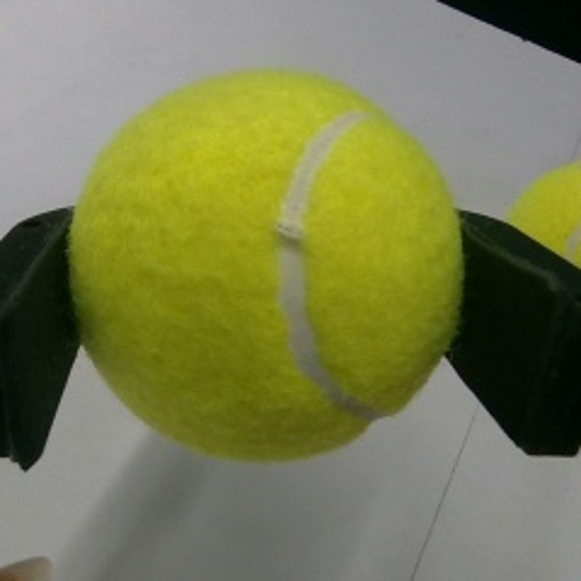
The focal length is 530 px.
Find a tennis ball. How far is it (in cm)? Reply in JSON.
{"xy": [267, 236], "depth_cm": 7.4}
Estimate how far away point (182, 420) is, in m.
0.087
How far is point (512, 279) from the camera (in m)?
0.086
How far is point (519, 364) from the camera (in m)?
0.084
